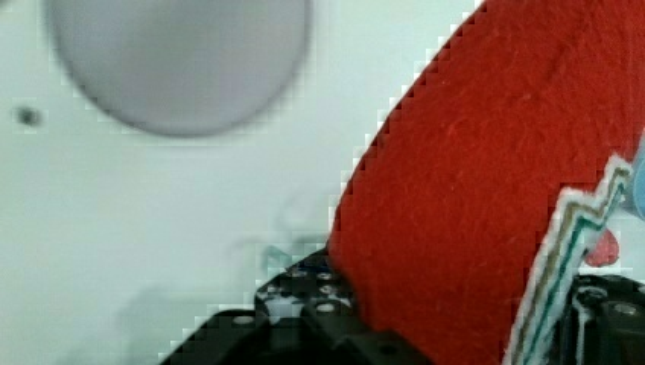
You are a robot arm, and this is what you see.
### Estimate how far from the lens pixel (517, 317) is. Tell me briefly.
Close to 118 mm.

